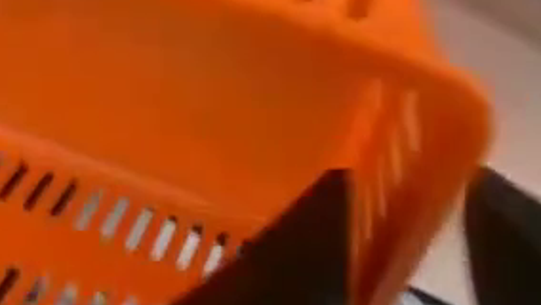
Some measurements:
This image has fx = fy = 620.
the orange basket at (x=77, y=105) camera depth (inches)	6.2
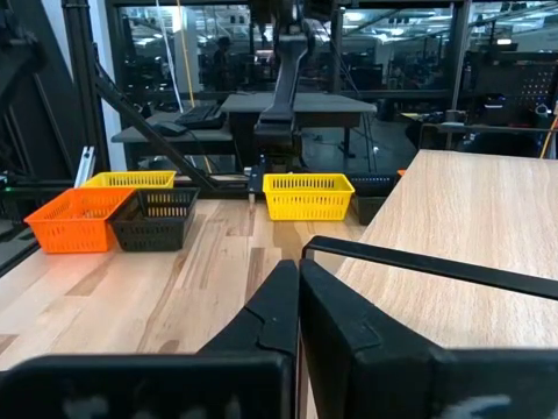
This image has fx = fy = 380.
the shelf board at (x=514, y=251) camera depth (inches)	9.0
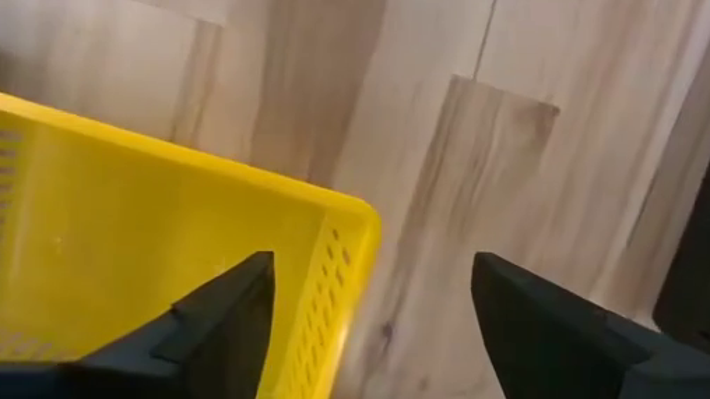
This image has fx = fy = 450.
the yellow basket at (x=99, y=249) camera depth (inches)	7.4
